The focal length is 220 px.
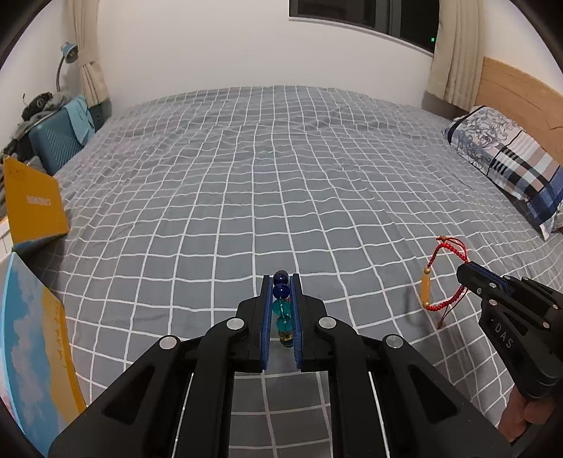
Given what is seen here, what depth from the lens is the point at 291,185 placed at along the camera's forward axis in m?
0.39

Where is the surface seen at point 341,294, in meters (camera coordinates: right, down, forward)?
(0.068, 0.070, 0.226)

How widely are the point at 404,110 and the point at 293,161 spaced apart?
2.600ft

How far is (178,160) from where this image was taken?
475 millimetres

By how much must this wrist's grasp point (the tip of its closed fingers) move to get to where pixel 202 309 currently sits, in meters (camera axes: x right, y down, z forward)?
(-0.082, 0.048, 0.078)

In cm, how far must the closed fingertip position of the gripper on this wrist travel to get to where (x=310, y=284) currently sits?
11.1

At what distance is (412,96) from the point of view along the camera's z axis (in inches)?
33.71

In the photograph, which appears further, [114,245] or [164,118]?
[164,118]

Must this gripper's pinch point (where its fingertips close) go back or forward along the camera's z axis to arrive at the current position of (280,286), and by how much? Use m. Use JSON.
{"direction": "back", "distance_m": 0.020}

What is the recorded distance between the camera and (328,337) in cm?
6.7

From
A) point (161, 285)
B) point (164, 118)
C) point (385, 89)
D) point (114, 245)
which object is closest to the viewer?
point (161, 285)

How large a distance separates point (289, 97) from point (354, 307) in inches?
32.54

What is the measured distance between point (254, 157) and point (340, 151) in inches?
8.91

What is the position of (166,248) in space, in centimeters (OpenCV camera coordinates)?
(-15.2, 2.3, 26.2)

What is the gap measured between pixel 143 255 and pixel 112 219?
14.7 cm

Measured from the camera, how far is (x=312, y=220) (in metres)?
0.32

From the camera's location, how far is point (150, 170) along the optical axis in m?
0.44

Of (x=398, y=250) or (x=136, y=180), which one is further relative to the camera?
(x=136, y=180)

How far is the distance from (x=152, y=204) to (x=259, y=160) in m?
0.25

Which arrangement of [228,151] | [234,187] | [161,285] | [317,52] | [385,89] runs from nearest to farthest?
[161,285]
[234,187]
[228,151]
[317,52]
[385,89]

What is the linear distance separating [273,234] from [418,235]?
0.23 metres

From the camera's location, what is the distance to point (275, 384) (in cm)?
15.8

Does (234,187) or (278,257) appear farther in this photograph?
(234,187)

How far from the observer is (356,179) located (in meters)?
0.42

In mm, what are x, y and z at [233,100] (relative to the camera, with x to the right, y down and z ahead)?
(-188, -534, 753)

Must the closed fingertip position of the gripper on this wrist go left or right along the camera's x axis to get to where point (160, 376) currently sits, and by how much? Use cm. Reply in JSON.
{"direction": "left", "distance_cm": 3.3}

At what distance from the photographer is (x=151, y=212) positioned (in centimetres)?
32.0
